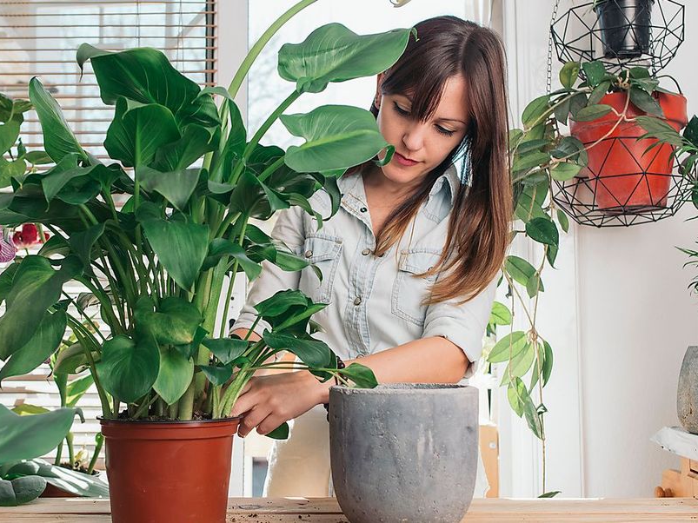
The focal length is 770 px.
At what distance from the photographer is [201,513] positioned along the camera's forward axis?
24.6 inches

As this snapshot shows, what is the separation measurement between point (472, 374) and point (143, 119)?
2.51 feet

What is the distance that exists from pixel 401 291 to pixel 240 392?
1.87 ft

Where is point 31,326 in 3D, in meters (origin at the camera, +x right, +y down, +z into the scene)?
(-0.24, 0.05, 0.58)

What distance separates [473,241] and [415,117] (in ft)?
0.74

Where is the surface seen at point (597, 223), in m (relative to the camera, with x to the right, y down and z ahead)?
(0.55, -0.08, 1.73)

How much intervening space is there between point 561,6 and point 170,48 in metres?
1.00

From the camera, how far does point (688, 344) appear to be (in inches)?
64.3

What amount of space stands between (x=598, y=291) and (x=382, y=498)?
1.23m

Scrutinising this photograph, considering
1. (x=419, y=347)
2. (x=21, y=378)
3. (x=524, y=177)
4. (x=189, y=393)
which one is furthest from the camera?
(x=21, y=378)

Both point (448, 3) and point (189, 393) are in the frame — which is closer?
point (189, 393)

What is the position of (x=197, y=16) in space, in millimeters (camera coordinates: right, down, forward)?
(-412, -666, 2078)

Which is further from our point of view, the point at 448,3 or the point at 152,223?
the point at 448,3

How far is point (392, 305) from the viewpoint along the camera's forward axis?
127cm

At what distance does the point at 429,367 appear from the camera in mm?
1065

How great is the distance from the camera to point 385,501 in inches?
25.1

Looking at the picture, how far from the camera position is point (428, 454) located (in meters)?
0.64

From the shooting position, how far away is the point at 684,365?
1.25 meters

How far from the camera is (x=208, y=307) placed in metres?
0.67

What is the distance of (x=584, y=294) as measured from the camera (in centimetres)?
177

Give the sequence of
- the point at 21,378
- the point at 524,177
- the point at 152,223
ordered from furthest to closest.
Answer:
1. the point at 21,378
2. the point at 524,177
3. the point at 152,223

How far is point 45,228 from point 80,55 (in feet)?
5.06
